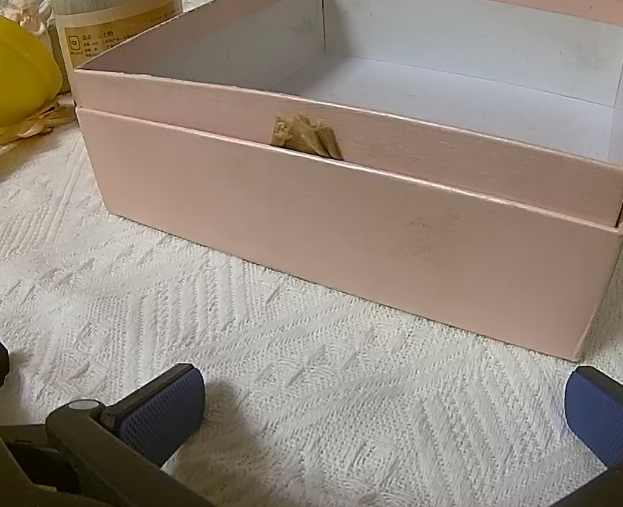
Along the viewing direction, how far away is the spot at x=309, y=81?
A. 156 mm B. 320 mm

B

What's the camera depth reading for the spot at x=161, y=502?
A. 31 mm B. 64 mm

B

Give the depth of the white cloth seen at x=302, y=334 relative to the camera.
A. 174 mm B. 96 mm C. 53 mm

A

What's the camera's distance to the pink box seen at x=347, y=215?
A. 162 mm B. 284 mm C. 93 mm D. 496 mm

A

